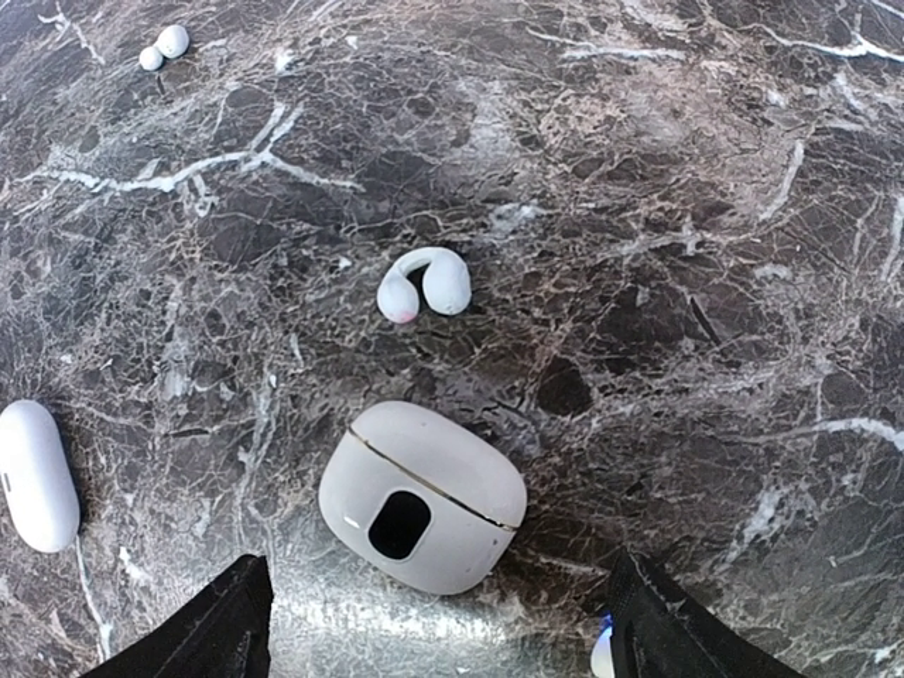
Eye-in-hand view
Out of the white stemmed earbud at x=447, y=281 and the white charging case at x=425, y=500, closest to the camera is the white charging case.
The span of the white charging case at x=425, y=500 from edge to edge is 51 millimetres.
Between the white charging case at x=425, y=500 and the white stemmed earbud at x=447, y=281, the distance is 60 millimetres.
